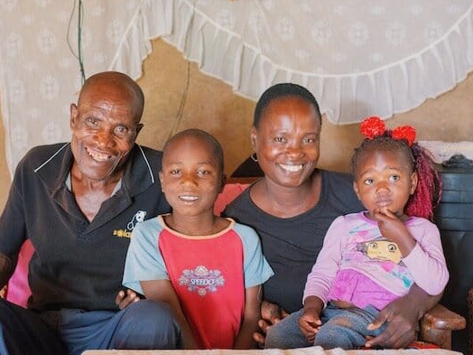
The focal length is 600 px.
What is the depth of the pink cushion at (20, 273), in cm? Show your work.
Endpoints: (30, 241), (14, 304)
Physical span ~ 24.2 cm
Apparent span = sqrt((30 - 14)**2 + (304 - 241)**2) = 65 px
Depth = focal length * physical span / apparent span = 600 * 24.2 / 65 = 223.4 cm
